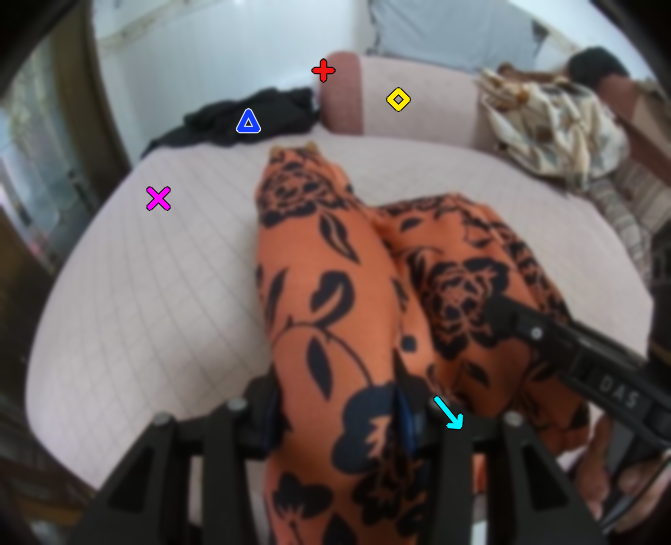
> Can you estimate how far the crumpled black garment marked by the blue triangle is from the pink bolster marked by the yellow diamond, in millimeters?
~327 mm.
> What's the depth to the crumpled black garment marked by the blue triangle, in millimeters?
~421 mm.
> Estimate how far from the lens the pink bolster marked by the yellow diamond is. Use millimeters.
~450 mm.
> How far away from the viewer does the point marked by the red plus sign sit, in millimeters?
~476 mm.
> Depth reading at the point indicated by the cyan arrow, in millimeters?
~61 mm.
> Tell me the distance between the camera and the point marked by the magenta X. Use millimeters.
~358 mm.
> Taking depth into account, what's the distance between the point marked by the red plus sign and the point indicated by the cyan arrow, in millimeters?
~718 mm.
